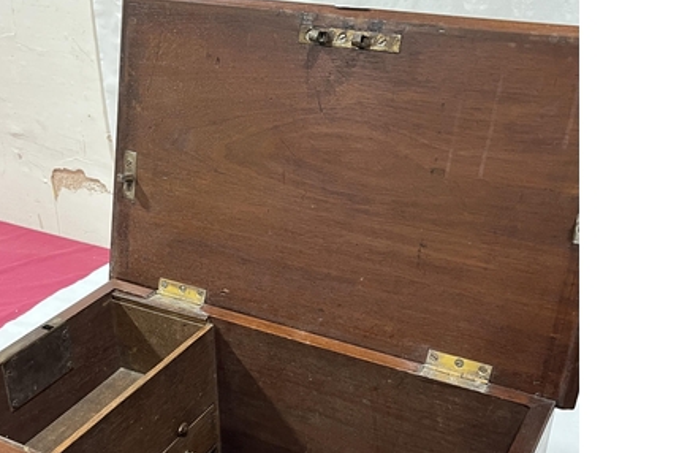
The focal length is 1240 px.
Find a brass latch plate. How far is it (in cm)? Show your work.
Location: (350, 38)
Opposite edges: (299, 34), (401, 43)
Apparent size = sqrt((401 - 299)^2 + (43 - 34)^2) = 102 px
Actual size: about 10.3 cm
Depth = focal length * actual size / apparent size = 1240 * 10.3 / 102 = 125.2 cm
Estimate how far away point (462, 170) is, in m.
1.25
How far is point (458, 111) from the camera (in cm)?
123.5
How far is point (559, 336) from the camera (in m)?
1.25
